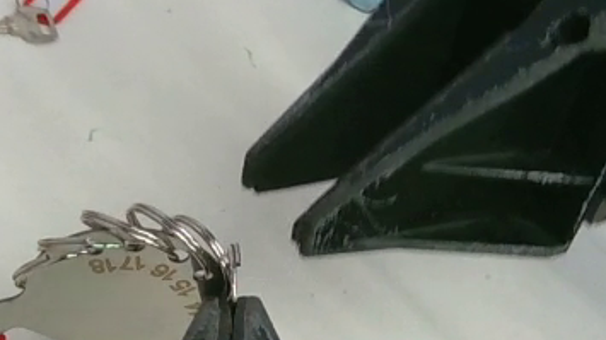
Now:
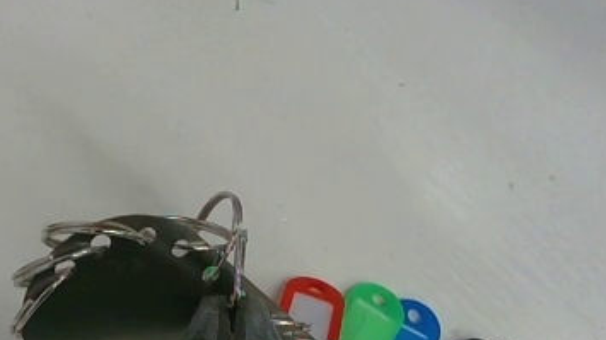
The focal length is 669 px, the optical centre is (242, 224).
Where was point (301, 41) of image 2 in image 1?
[141, 170]
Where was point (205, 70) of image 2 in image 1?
[58, 183]
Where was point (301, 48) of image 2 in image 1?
[141, 175]
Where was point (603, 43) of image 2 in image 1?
hidden
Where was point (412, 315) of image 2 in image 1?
out of view
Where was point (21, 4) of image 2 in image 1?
out of view
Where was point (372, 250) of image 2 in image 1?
hidden
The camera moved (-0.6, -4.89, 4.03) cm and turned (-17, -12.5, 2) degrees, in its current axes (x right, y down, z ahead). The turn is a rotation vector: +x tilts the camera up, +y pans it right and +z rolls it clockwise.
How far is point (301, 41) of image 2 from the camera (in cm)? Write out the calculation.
In image 1: (141, 170)
Lens distortion: small
Without the rotation = (141, 170) rotated by (17, 12.5, -2) degrees = (281, -39)
Disparity in y = -39 - 41 = -80 px
Pixels from centre = -39 - 224 = -263 px
Depth = (focal length × move down - pixels from centre × move ahead) / disparity = (669 × (-4.89) - (-263) × 4.03) / (-80) = (-3271.41 - (-1059.89)) / (-80) = -2211.52 / (-80) = 27.6 cm
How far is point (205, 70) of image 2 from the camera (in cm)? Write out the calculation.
In image 1: (58, 183)
Lens distortion: small
Without the rotation = (58, 183) rotated by (17, 12.5, -2) degrees = (198, -17)
Disparity in y = -17 - 70 = -87 px
Pixels from centre = -17 - 224 = -241 px
Depth = (focal length × move down - pixels from centre × move ahead) / disparity = (669 × (-4.89) - (-241) × 4.03) / (-87) = (-3271.41 - (-971.23)) / (-87) = -2300.18 / (-87) = 26.4 cm
